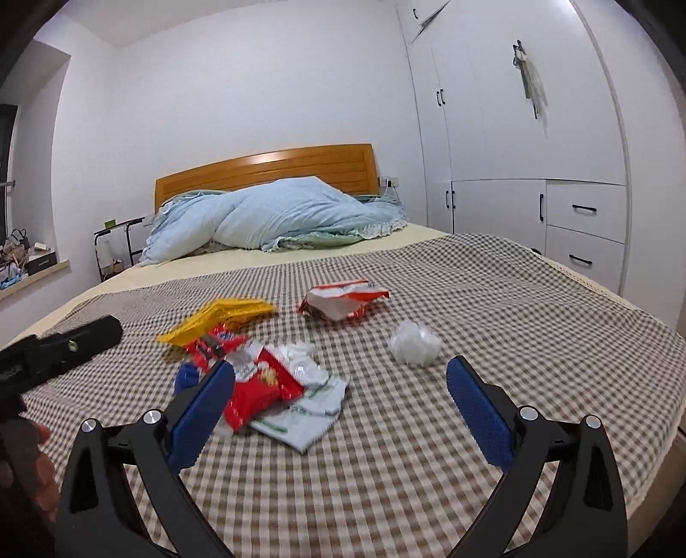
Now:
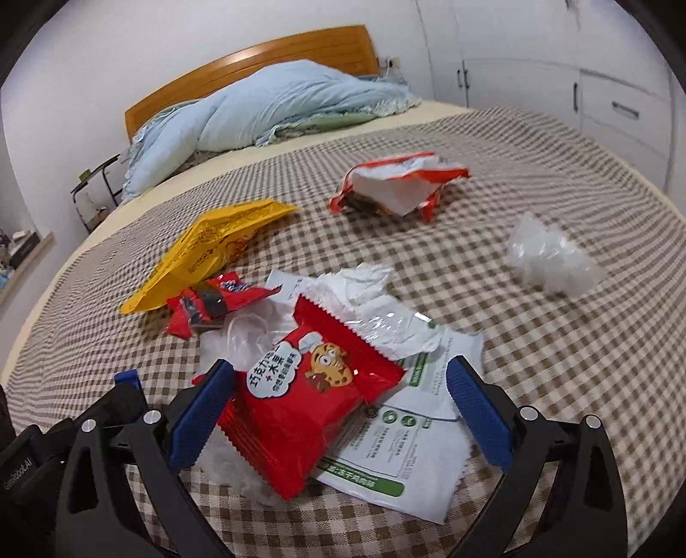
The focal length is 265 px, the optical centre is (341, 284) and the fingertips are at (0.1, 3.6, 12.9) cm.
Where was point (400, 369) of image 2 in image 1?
[303, 388]
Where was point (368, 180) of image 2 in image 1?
[317, 297]
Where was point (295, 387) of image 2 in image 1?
[251, 381]
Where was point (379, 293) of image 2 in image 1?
[304, 355]
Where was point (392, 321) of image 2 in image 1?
[305, 368]
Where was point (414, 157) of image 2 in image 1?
[351, 284]
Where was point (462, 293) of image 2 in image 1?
[354, 363]
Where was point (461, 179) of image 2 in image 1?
[385, 298]
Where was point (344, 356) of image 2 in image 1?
[277, 375]
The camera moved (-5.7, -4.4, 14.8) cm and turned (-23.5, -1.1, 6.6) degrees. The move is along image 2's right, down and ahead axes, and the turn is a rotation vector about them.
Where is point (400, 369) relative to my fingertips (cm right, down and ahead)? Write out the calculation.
Match in image 1: (303, 388)
Lens distortion: too large to triangulate
Depth ≈ 12.3 cm
Right of the camera ≈ 2.9 cm
Down from the camera ≈ 4.2 cm
From the fingertips = (right, down, depth) - fingertips = (2.9, 4.2, 12.3) - (0.1, 3.6, 12.9) = (2.8, 0.6, -0.6) cm
Is that point where the fingertips would close? maybe
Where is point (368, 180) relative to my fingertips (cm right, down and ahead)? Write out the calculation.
Match in image 1: (317, 297)
Lens distortion: small
Without the rotation = (317, 297) rotated by (23.5, 1.1, -6.6) degrees = (316, 187)
Shift in x = 316 - 368 = -52 px
Pixels from centre = 316 - 341 = -25 px
Depth = (focal length × move right - pixels from centre × move ahead) / shift = (265 × (-5.7) - (-25) × 14.8) / (-52) = (-1510.5 - (-370)) / (-52) = -1140.5 / (-52) = 21.9 cm
Right of the camera ≈ 2.4 cm
Down from the camera ≈ -9.1 cm
From the fingertips = (right, down, depth) - fingertips = (2.4, -9.1, 21.9) - (0.1, 3.6, 12.9) = (2.3, -12.7, 9.0) cm
Is that point where the fingertips would close? no
